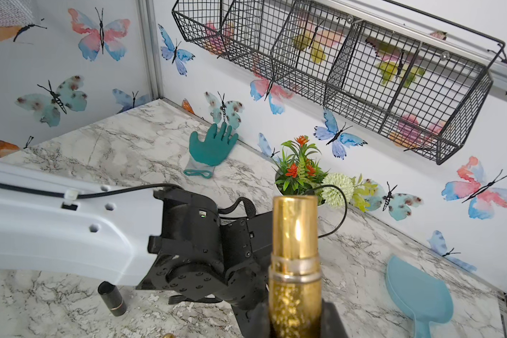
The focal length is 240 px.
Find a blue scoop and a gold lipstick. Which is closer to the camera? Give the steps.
Blue scoop: pixel (420, 294), depth ~ 51.8 cm
Gold lipstick: pixel (295, 263), depth ~ 7.9 cm
Comparison: 7.9 < 51.8
Closer to the camera: gold lipstick
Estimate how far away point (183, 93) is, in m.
0.803
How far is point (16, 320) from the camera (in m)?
0.344
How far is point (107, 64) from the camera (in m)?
0.681
